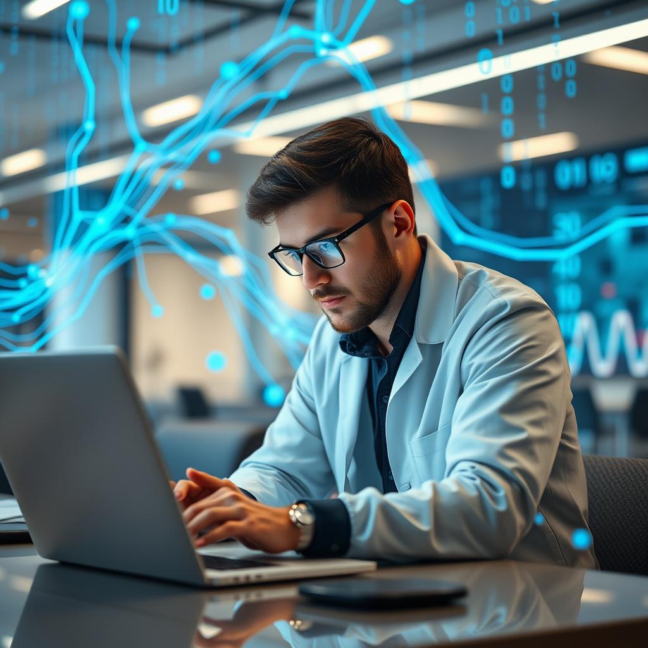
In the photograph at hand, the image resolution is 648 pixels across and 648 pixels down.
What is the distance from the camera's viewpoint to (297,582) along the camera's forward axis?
100 cm

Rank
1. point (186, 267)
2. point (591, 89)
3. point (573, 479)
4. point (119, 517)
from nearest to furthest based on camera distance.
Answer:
point (119, 517) → point (573, 479) → point (591, 89) → point (186, 267)

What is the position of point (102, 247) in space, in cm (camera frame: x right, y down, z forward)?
(-97, -34, 411)

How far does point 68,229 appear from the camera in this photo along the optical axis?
4.17 metres

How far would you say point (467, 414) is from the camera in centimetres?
130

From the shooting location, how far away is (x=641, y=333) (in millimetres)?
2639

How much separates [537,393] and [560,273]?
1.53m

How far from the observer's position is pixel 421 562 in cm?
115

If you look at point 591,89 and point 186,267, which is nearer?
point 591,89

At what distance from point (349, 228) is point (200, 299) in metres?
2.51

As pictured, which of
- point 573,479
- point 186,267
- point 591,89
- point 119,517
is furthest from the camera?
point 186,267

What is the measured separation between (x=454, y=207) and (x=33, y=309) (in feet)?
6.79

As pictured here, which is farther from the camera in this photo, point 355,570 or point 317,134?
point 317,134

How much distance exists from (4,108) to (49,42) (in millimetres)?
371

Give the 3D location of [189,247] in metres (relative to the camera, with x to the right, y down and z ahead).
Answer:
(-0.57, -0.33, 4.00)

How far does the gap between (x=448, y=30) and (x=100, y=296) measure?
1.99 m

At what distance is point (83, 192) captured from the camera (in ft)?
13.7

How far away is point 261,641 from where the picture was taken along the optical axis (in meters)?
0.77

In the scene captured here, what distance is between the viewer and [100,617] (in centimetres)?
89

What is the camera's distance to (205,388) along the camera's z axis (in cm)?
407

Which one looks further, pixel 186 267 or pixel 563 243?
pixel 186 267

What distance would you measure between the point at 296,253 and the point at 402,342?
24 centimetres

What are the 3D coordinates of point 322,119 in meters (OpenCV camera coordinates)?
(-0.01, -0.77, 3.53)
